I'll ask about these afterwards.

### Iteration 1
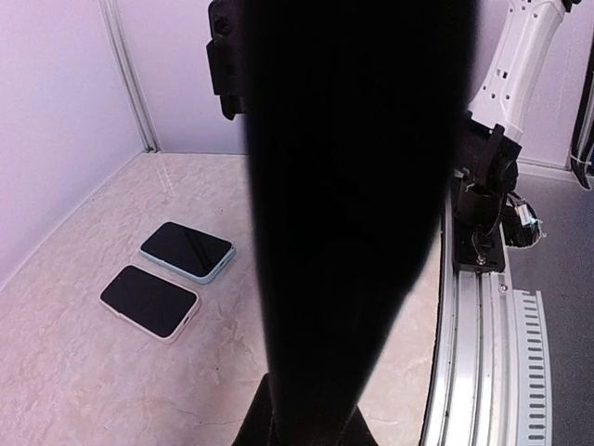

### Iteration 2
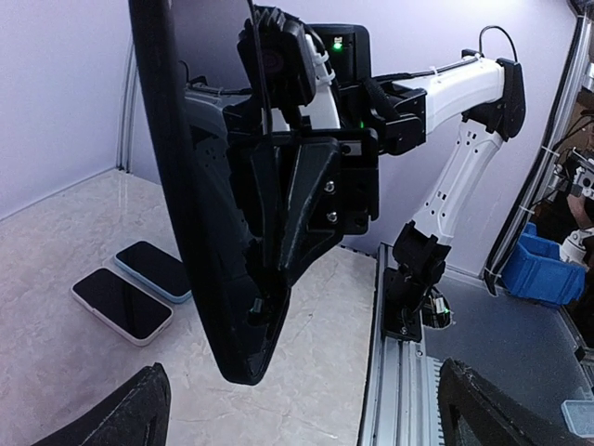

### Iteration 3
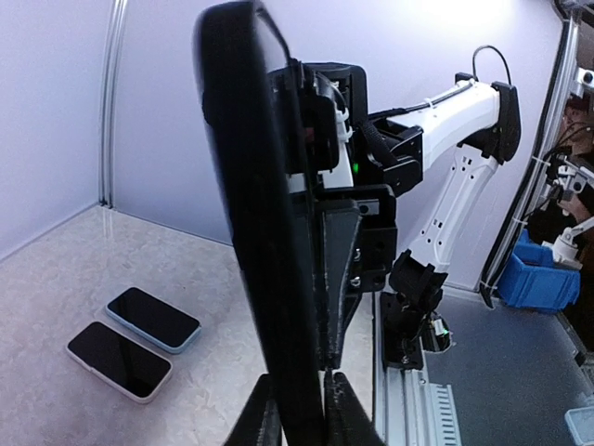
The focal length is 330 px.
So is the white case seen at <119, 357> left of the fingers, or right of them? left
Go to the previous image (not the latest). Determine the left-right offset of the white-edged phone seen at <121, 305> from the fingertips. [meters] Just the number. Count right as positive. -0.239
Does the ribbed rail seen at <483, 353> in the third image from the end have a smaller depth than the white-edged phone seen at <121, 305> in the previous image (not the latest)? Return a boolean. True
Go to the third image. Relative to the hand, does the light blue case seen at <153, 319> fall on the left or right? left
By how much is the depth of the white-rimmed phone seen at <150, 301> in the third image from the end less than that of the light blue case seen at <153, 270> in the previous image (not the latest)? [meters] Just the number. 0.093
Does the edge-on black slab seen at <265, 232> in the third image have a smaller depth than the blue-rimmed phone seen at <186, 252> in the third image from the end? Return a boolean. True
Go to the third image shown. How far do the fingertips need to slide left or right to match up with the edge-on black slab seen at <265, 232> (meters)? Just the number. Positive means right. -0.006
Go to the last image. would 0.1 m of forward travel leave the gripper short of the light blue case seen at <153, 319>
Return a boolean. True
